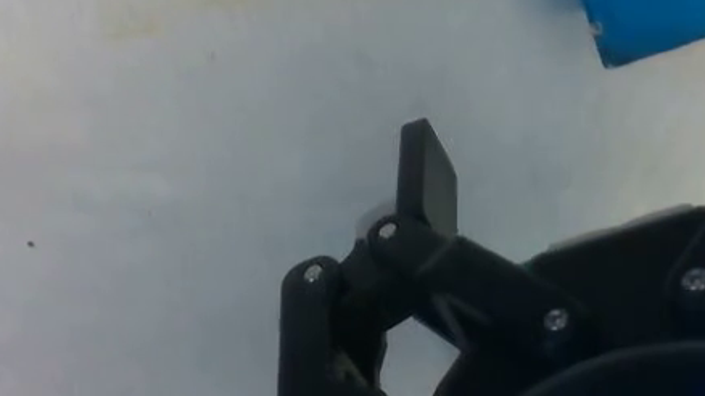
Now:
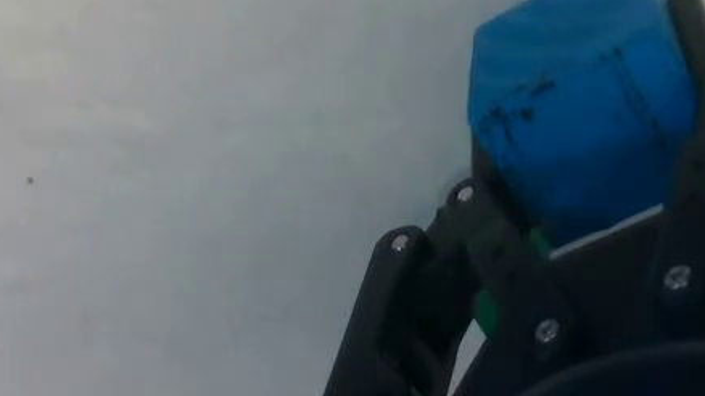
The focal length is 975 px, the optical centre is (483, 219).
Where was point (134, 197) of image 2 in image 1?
[139, 266]
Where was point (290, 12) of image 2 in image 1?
[335, 90]
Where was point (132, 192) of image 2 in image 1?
[138, 261]
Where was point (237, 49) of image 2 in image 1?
[273, 123]
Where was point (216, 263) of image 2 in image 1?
[218, 336]
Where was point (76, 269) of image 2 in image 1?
[63, 338]
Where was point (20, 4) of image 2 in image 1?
[44, 65]
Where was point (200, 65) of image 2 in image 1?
[231, 137]
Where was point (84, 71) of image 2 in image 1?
[105, 137]
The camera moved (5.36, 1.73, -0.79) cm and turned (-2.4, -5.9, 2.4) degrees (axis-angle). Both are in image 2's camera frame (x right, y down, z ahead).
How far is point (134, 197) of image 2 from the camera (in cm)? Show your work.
Match in image 1: (139, 266)
Lens distortion: small
Without the rotation = (139, 266) rotated by (2.4, 5.9, -2.4) degrees = (250, 236)
Parallax in x = 250 − 134 = 116 px
Pixels from centre = 250 − 483 = -233 px
Depth = (focal length × move right − pixels from centre × move ahead) / parallax = (975 × 5.36 − (-233) × (-0.79)) / 116 = (5226 − 184.07) / 116 = 5041.93 / 116 = 43.5 cm
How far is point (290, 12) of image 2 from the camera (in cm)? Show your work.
Match in image 1: (335, 90)
Lens distortion: small
Without the rotation = (335, 90) rotated by (2.4, 5.9, -2.4) degrees = (430, 54)
Parallax in x = 430 − 290 = 140 px
Pixels from centre = 430 − 483 = -53 px
Depth = (focal length × move right − pixels from centre × move ahead) / parallax = (975 × 5.36 − (-53) × (-0.79)) / 140 = (5226 − 41.87) / 140 = 5184.13 / 140 = 37.0 cm
